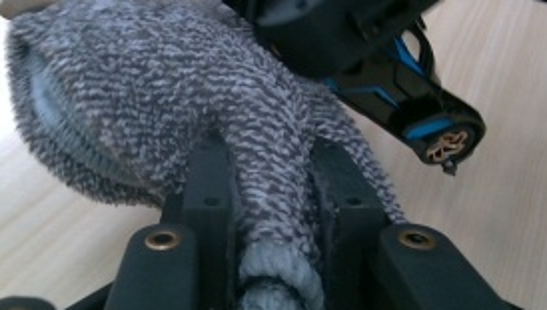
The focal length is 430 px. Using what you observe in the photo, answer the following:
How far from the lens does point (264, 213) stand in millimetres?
79

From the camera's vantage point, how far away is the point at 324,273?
0.078 m

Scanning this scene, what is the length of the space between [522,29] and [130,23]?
0.351 meters

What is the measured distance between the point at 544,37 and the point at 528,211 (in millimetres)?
174

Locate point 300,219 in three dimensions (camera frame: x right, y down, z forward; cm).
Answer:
(0.5, 1.2, 8.0)

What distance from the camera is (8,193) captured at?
0.687 feet

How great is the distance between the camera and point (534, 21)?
1.191ft

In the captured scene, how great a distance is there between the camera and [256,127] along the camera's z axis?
3.41 inches

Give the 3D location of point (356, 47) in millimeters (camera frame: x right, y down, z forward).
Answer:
(21, -27, 112)

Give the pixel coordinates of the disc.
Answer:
(28, 1)

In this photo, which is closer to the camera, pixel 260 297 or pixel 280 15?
pixel 260 297

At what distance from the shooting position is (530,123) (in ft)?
0.943

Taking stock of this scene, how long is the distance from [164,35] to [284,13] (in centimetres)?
3.1

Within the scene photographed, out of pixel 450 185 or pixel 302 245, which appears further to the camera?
pixel 450 185

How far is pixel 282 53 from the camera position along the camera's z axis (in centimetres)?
11.1

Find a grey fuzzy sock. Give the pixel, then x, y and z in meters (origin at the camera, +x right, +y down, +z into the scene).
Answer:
(150, 105), at (-0.025, -0.010, 0.086)

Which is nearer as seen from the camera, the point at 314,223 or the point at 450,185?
the point at 314,223

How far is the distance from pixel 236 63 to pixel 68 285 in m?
0.148

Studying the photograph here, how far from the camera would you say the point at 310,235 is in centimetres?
7.9
